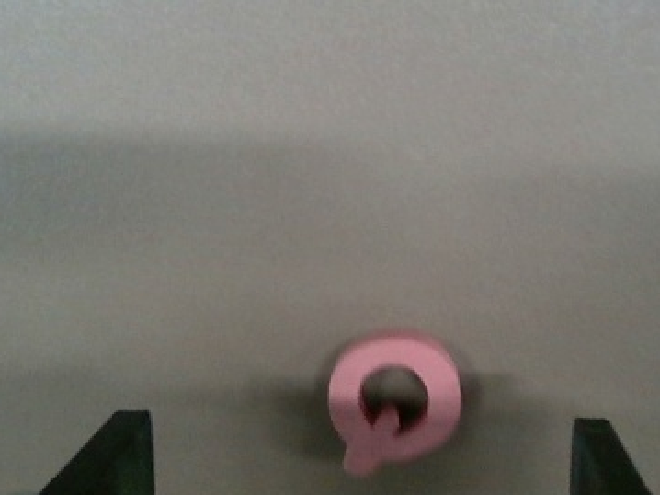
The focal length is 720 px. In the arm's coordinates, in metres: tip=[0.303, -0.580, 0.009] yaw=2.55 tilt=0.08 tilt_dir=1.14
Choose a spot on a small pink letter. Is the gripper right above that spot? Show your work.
Small pink letter: at (375, 442)
Spot straight below the gripper: (365, 431)
Gap right in the picture: about 0.002 m
Gap up in the picture: about -0.003 m
Picture right, in the arm's axes = (cos(yaw), sin(yaw)) = (cos(2.55), sin(2.55)) = (-0.830, 0.558)
Picture up, in the arm's axes = (-sin(yaw), cos(yaw)) = (-0.558, -0.830)
Move = gap right * picture right + gap up * picture up = 0.002 * (-0.830, 0.558) + (-0.003) * (-0.558, -0.830) = (0.000, 0.004) m
Target = tip + move = (0.303, -0.580) + (0.000, 0.004) = (0.303, -0.576) m
Length of the move = sqrt(0.000^2 + 0.004^2) = 0.004 m
Lined up (within 0.02 m)? 0.004 < 0.02, so yes
